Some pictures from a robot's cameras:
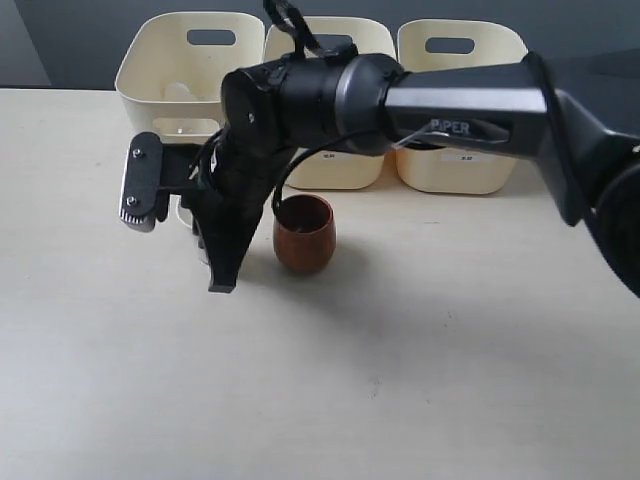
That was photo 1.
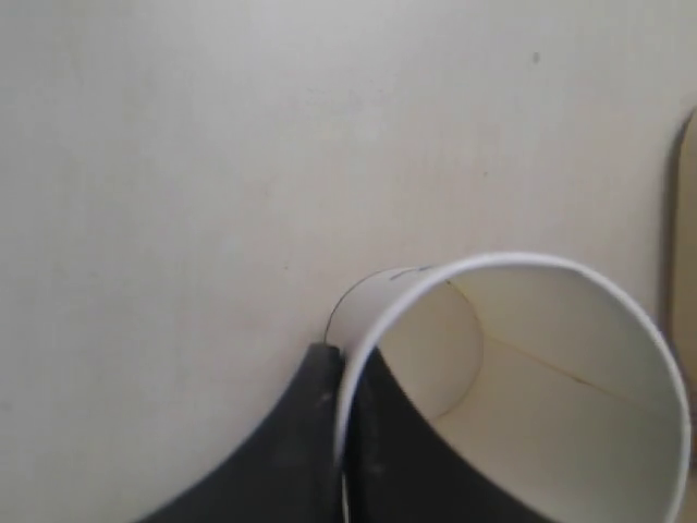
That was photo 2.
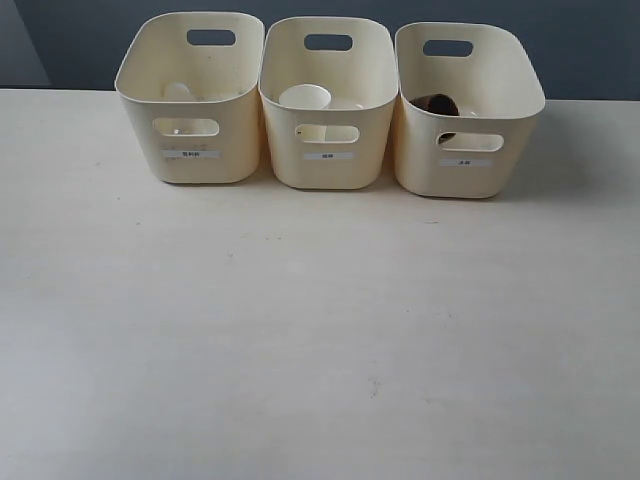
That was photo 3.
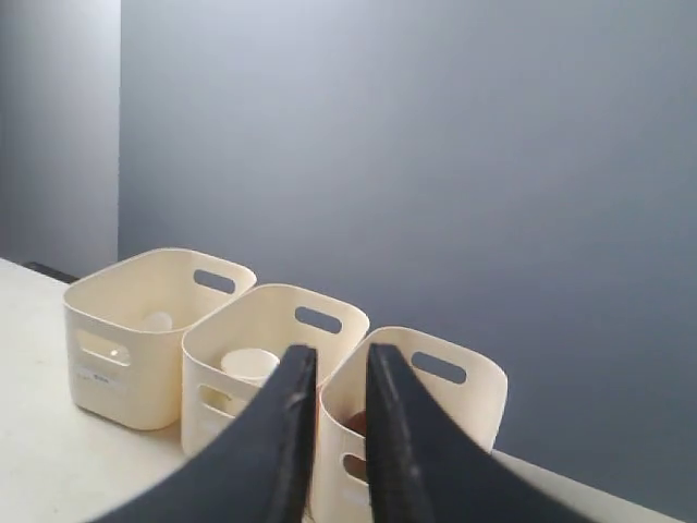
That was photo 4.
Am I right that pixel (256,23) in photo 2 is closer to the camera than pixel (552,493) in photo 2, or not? nope
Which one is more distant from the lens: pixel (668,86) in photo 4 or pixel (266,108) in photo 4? pixel (266,108) in photo 4
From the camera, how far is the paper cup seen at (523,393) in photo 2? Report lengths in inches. 6.6 inches
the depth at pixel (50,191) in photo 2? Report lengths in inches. 6.8 inches
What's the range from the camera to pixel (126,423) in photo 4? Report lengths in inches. 26.1 inches
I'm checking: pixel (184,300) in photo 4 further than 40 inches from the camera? nope
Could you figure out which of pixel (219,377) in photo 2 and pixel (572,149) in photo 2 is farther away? pixel (572,149) in photo 2
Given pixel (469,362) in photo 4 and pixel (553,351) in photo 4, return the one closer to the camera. pixel (469,362) in photo 4
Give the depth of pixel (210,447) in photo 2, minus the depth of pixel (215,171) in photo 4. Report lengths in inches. -39.4 inches
